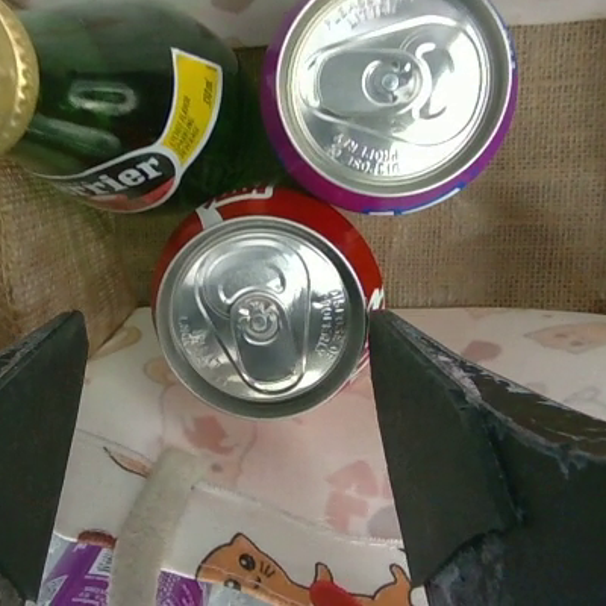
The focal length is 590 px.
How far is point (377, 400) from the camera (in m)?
0.136
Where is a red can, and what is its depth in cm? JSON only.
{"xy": [265, 279], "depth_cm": 14.7}
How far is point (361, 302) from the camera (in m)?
0.145
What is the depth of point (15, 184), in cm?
15.0
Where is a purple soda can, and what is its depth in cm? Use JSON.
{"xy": [391, 74], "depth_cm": 13.9}
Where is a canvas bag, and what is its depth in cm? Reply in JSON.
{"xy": [590, 223], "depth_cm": 23.9}
